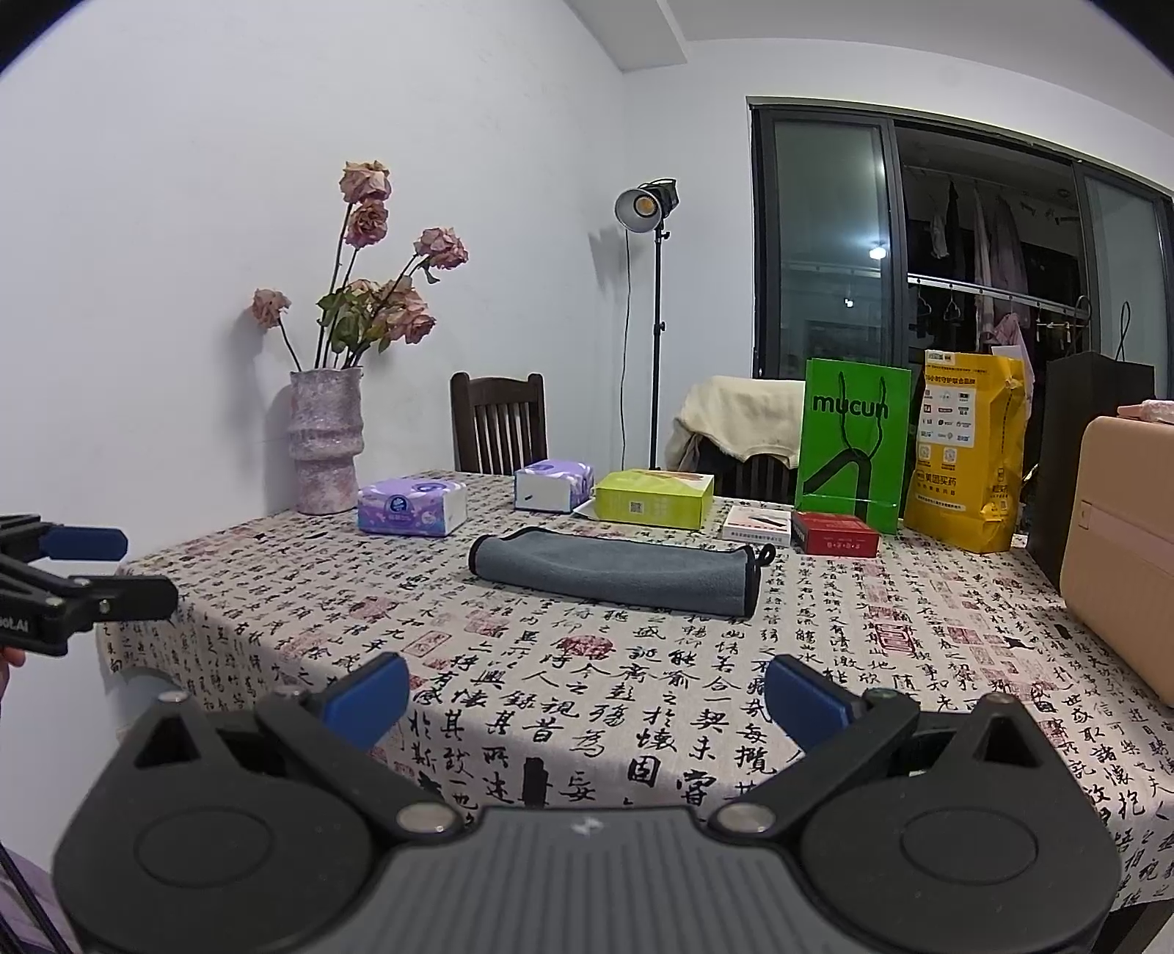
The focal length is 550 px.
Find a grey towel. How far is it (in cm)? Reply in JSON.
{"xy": [613, 571], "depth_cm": 52.9}
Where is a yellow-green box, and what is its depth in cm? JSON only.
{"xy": [654, 498], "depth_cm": 80.0}
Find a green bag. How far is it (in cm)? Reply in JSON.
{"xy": [853, 405], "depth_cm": 77.2}
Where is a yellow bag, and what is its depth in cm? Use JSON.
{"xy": [963, 488], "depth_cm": 70.3}
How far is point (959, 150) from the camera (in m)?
1.73
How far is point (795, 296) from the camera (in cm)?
213.0
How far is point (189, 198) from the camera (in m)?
0.55
